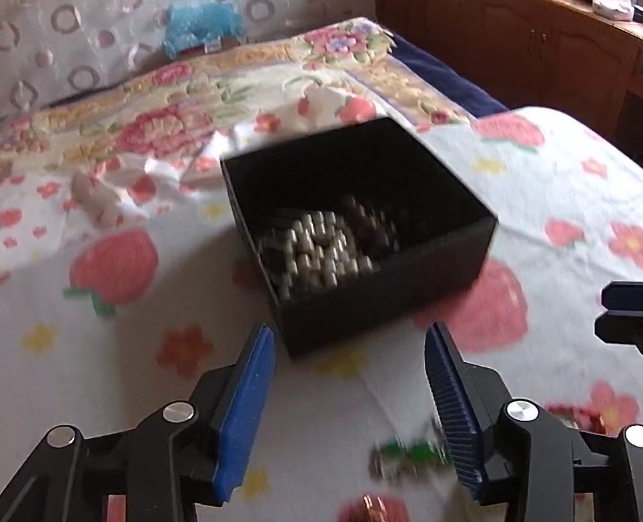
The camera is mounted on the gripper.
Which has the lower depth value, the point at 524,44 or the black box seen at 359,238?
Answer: black box seen at 359,238
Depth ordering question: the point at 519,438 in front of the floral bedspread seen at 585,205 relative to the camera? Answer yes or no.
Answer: Yes.
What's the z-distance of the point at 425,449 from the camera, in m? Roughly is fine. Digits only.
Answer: 0.18
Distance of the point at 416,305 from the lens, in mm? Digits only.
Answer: 232
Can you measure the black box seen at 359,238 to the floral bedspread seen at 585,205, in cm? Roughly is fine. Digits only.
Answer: 20
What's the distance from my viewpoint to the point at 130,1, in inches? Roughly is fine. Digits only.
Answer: 58
